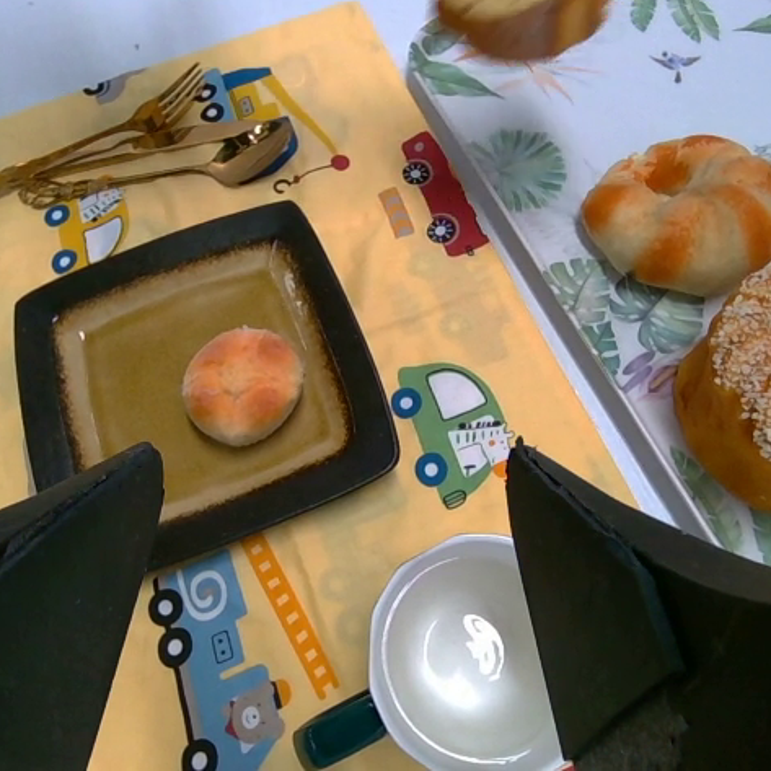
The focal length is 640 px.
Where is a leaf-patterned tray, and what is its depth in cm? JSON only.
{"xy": [768, 69], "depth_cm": 44.5}
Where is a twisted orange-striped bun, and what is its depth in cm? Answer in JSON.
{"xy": [683, 215], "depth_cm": 35.3}
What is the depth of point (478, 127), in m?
0.447
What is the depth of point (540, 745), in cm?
23.6
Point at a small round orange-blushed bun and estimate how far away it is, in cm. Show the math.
Pixel: (242, 380)
Edges: (199, 429), (286, 341)
Size in pixels = √((286 − 199)² + (429 − 341)²) = 124 px
Actual size ≈ 6.8 cm
Depth = focal length × actual size ÷ size in pixels = 640 × 6.8 ÷ 124 = 35.1 cm
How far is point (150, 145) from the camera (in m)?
0.466
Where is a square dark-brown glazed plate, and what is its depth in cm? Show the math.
Pixel: (108, 338)
Edges: (30, 454), (357, 327)
Size in pixels = √((357 − 30)² + (454 − 327)²) = 351 px
Actual size ≈ 19.9 cm
Depth = focal length × actual size ÷ size in pixels = 640 × 19.9 ÷ 351 = 36.3 cm
